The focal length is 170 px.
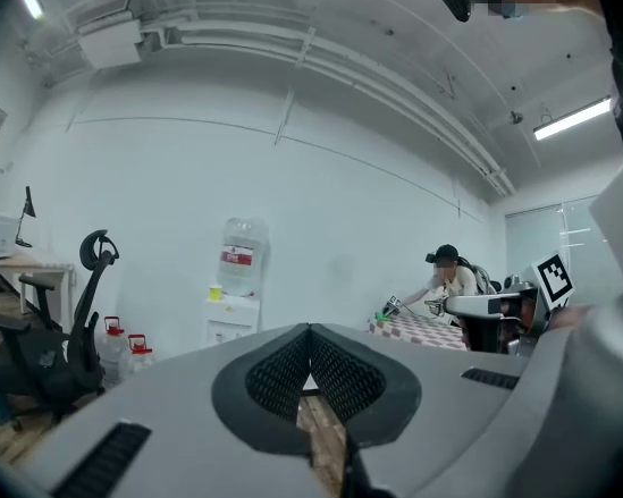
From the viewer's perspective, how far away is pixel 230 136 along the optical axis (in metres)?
1.16

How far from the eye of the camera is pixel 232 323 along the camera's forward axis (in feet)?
2.72

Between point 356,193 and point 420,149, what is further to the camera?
point 420,149

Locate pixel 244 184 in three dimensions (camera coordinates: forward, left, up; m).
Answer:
(1.179, 0.501, 0.484)

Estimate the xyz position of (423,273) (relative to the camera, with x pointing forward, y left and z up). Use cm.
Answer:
(162.4, -118.1, -27.0)

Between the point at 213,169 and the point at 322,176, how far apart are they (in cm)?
87.4

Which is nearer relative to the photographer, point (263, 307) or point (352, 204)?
point (263, 307)

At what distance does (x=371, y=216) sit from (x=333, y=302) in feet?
2.68

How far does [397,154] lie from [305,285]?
171.7 cm

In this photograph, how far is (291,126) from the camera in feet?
4.31

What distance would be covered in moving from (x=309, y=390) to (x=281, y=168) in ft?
5.99

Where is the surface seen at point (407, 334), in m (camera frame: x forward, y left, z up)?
(0.938, -0.602, -0.535)

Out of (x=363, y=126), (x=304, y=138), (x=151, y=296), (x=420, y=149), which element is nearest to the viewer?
(x=151, y=296)

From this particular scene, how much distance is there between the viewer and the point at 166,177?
39.40 inches

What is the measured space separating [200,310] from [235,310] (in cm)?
43.4

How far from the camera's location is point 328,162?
4.568 ft

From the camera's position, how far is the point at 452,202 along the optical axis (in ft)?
6.28

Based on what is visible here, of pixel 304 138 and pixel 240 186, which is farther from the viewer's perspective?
pixel 304 138

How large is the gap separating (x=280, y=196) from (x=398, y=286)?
132.1cm

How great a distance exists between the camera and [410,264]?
1569 millimetres

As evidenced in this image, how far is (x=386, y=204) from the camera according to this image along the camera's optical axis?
5.039 feet

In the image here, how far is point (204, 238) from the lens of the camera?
1.08m

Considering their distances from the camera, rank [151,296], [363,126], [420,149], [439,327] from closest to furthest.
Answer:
[151,296] < [439,327] < [363,126] < [420,149]
